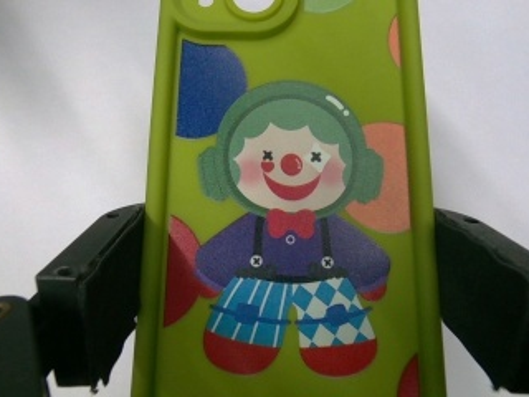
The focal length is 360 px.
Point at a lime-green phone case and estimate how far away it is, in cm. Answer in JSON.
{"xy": [290, 310], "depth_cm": 7.7}
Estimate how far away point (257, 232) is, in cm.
8.1
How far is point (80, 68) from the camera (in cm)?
19.9
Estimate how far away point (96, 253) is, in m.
0.07
